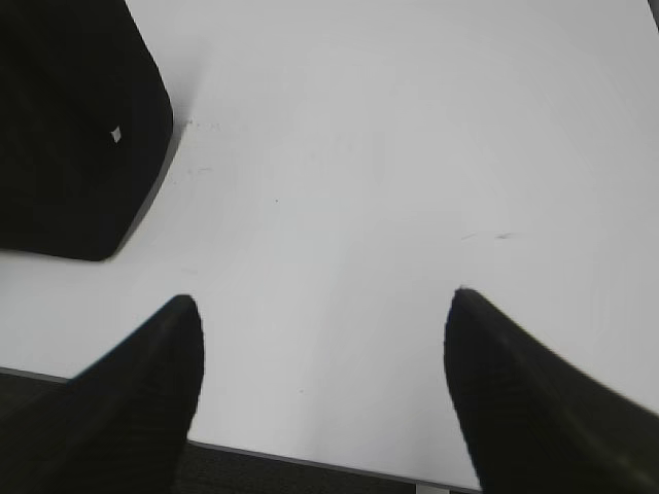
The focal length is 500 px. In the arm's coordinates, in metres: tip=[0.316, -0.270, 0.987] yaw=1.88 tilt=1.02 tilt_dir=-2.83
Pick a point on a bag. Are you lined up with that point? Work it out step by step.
Bag: pixel (73, 134)
Spot straight below the gripper: (326, 466)
Error right in the image ≈ -0.149 m
Error up in the image ≈ 0.175 m
Image right, in the arm's axes = (cos(yaw), sin(yaw)) = (cos(1.88), sin(1.88)) = (-0.304, 0.953)
Image up, in the arm's axes = (-sin(yaw), cos(yaw)) = (-0.953, -0.304)
Move = error right × image right + error up × image up = -0.149 × (-0.304, 0.953) + 0.175 × (-0.953, -0.304) = (-0.121, -0.195) m
Goal = tip + move = (0.316, -0.270) + (-0.121, -0.195) = (0.195, -0.465) m
Length of the move = √((-0.121)² + (-0.195)²) = 0.229 m
Lined up (within 0.02 m)? 0.229 ≥ 0.02, so no
